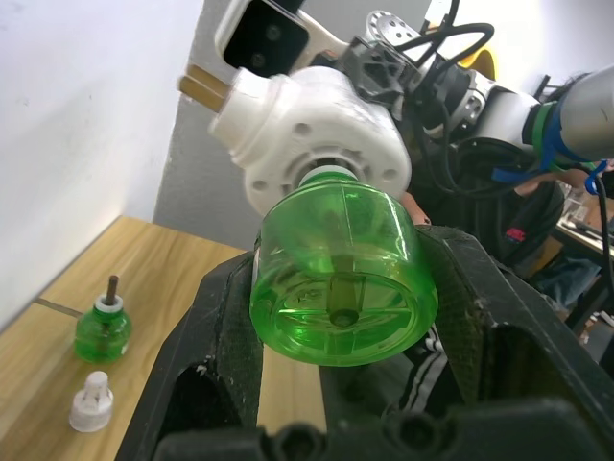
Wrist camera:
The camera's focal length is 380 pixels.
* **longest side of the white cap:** 1.9 inches
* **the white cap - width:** 1.2 inches
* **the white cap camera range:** 10.9 inches
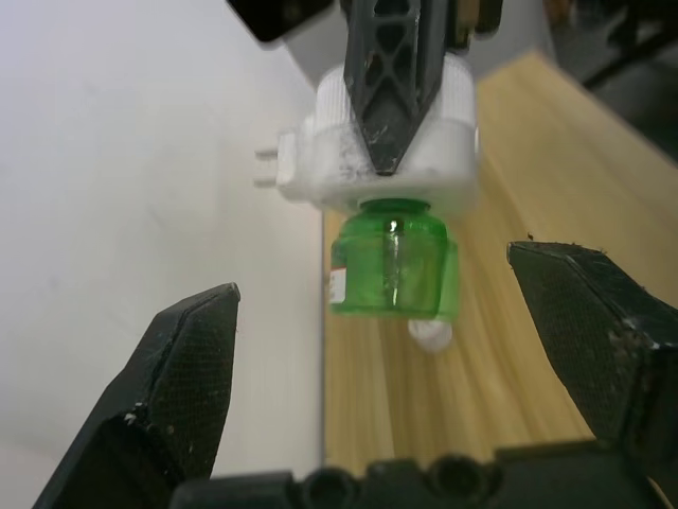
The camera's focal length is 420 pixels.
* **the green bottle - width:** 1.3 inches
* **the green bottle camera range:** 4.3 inches
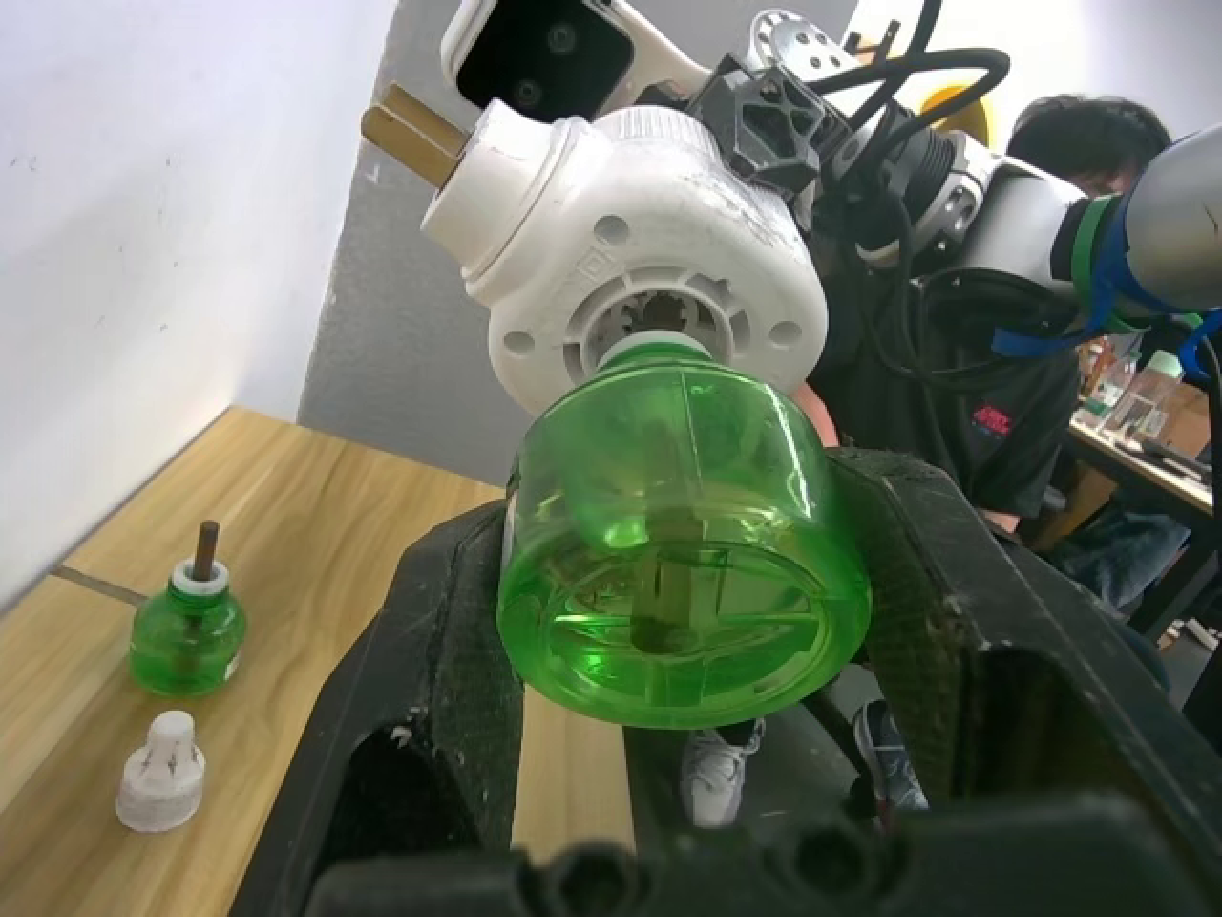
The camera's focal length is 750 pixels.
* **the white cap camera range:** 10.6 inches
